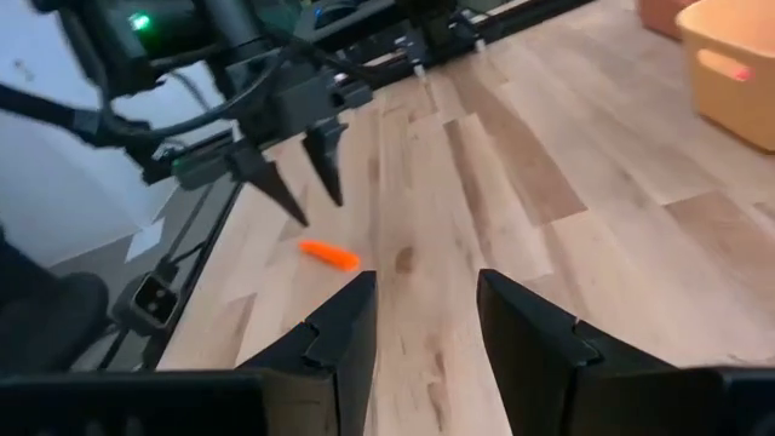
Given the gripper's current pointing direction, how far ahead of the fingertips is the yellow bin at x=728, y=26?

about 262 millimeters

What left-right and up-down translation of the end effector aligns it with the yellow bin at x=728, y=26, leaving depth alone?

266 millimeters to the right and 91 millimeters up

